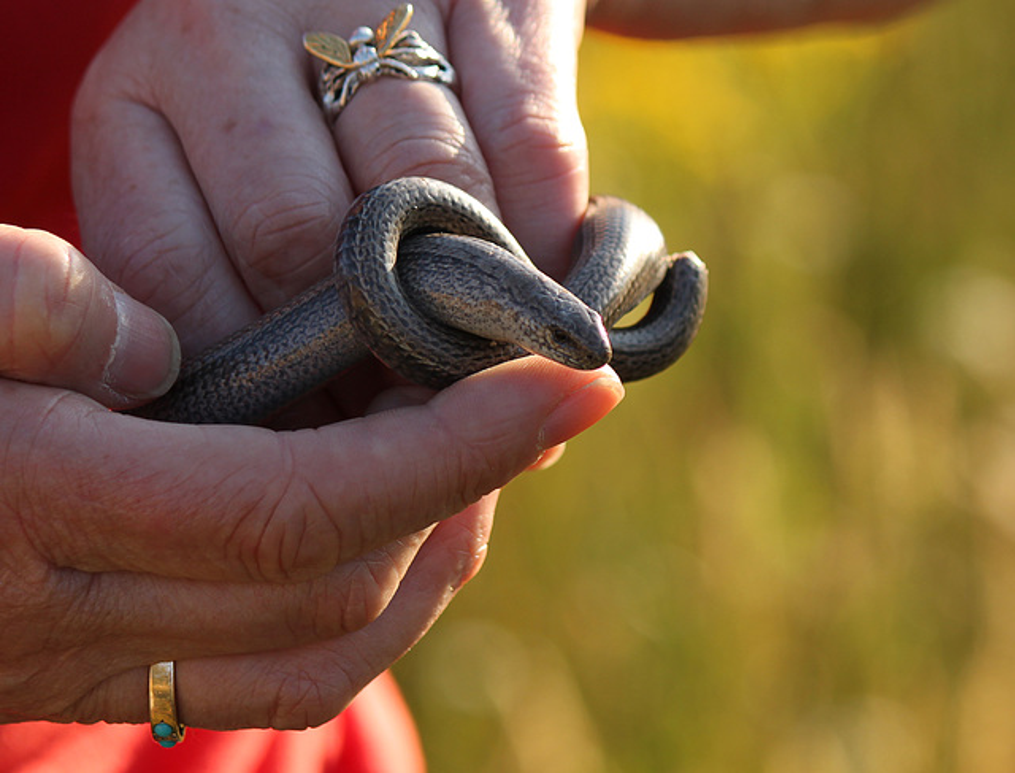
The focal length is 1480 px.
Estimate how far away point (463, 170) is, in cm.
22.0
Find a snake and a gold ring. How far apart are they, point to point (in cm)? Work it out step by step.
Snake: pixel (449, 307), depth ≈ 20.6 cm
Gold ring: pixel (164, 705), depth ≈ 22.2 cm
Difference in the image plane ≈ 7.3 cm
Depth difference = 22.2 − 20.6 = 1.6 cm
Distance = √(difference in the image plane² + depth difference²) = √(7.3² + 1.6²) = 7.5 cm
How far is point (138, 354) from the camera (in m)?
0.206
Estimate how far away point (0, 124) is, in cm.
25.9
